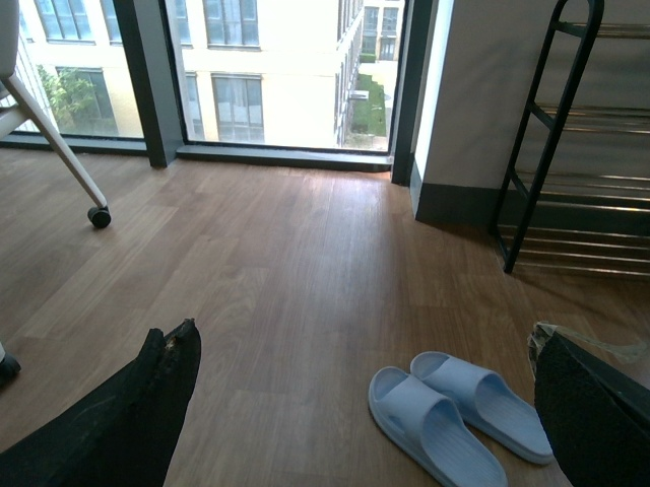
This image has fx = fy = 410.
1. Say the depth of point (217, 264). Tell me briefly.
Maybe 37.3 inches.
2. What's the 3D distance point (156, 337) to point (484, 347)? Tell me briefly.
~29.3 inches
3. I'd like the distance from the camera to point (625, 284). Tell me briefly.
Depth: 34.6 inches.
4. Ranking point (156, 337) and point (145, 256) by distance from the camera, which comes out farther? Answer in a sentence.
The more distant is point (145, 256).
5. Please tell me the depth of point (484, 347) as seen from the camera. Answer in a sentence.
I'd say 29.0 inches.
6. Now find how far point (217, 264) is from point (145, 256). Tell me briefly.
7.4 inches
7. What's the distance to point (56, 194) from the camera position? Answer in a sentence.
I'd estimate 49.8 inches.
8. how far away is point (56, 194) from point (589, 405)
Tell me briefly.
approx 59.1 inches
